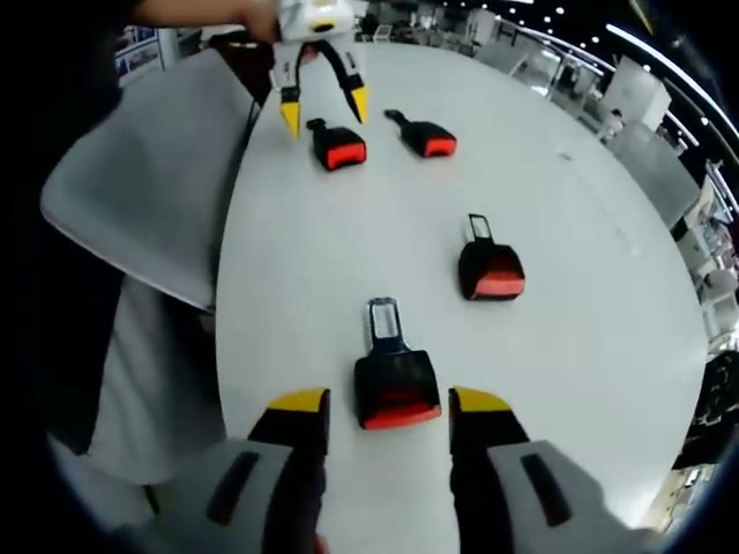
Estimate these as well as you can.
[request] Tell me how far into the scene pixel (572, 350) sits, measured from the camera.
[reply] 16.7 cm
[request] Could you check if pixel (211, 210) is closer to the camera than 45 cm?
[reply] yes
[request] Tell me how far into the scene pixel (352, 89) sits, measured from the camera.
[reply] 21.5 cm
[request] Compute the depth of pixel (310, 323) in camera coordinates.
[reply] 16.8 cm
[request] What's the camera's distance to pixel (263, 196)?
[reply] 22.6 cm
